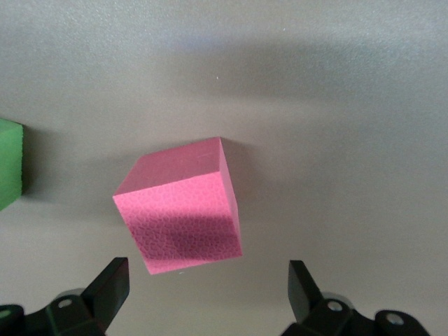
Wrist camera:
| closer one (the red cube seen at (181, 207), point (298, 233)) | the red cube seen at (181, 207) |
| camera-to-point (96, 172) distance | 20.2 cm |
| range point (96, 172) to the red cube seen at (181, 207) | 9.1 cm |
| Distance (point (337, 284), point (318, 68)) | 20.5 cm |
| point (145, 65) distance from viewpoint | 17.2 cm |
